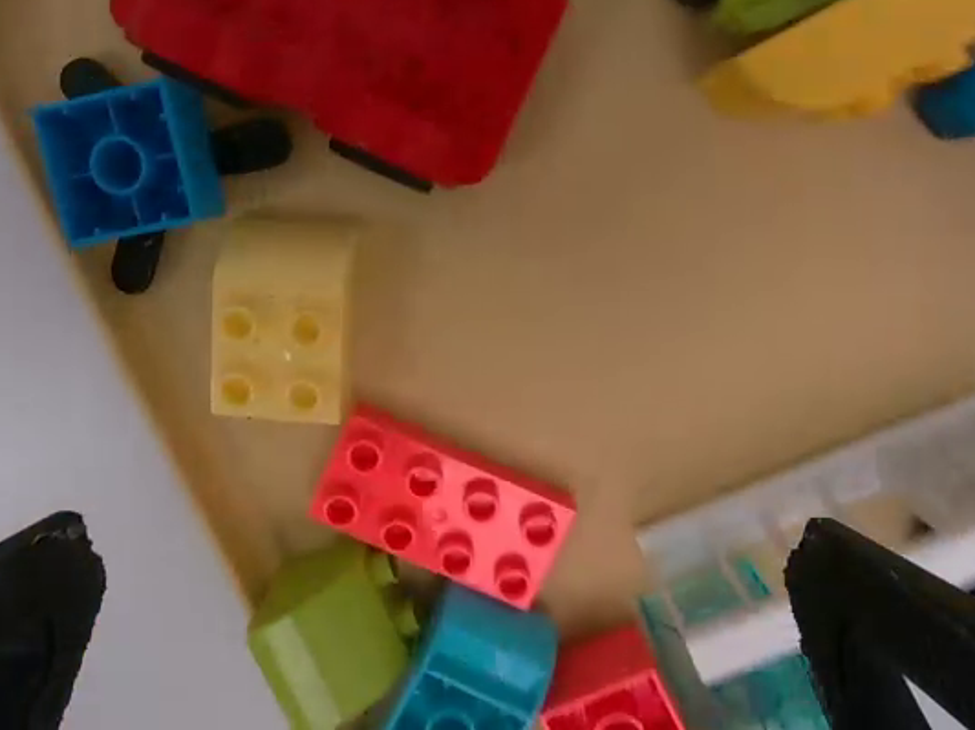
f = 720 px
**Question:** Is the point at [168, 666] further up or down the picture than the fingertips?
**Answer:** Down

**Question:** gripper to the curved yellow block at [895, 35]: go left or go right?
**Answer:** Right

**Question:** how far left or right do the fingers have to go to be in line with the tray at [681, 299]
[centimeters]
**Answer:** Right by 6.1 cm

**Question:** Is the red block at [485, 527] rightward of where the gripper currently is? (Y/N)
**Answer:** Y

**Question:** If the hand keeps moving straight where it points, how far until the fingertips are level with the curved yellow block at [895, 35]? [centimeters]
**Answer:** 7.6 cm

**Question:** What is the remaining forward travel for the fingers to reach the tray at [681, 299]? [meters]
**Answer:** 0.092 m

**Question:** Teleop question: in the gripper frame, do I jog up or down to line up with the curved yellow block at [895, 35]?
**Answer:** Up

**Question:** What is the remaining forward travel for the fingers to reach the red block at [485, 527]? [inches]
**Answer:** 2.7 in

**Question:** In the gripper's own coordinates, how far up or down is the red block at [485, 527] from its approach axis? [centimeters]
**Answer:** Down by 6.2 cm

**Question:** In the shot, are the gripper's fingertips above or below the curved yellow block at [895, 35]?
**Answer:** Below

